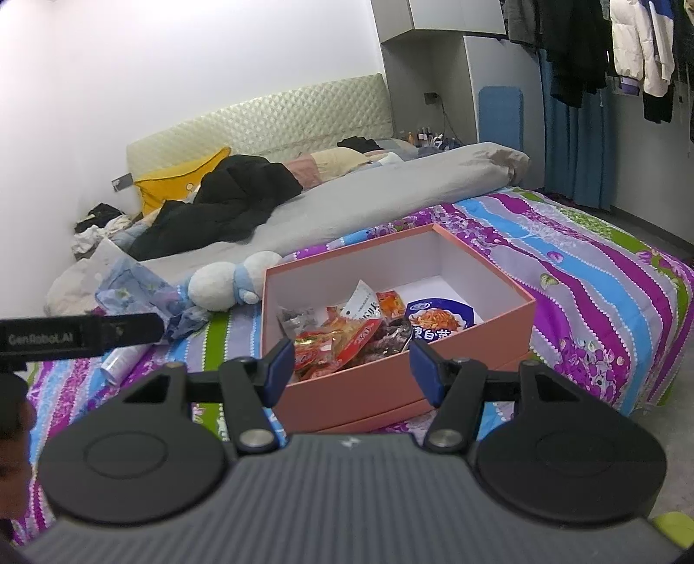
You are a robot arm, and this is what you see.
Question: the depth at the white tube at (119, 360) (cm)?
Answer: 50.7cm from the camera.

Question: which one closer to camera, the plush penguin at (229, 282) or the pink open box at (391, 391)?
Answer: The nearer one is the pink open box.

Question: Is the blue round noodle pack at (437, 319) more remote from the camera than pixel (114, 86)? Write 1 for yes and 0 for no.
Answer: 0

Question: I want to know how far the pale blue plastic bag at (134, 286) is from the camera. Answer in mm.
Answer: Somewhere near 599mm.

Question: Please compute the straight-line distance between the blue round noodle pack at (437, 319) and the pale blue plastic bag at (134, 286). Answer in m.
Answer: approx 0.630m

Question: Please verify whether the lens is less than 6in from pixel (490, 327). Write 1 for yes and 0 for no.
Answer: 0

